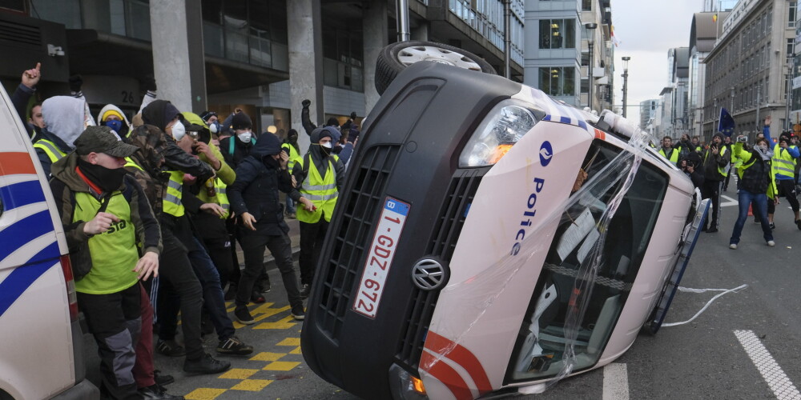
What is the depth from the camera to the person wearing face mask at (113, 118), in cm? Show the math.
Edges: (99, 112), (130, 130)
Real size across the line of sight ≈ 29.0 cm
Size in pixels = sqrt((130 - 99)^2 + (130 - 112)^2) = 36 px
Focal length ≈ 620 px
Depth = focal length * real size / size in pixels = 620 * 29.0 / 36 = 499.4 cm
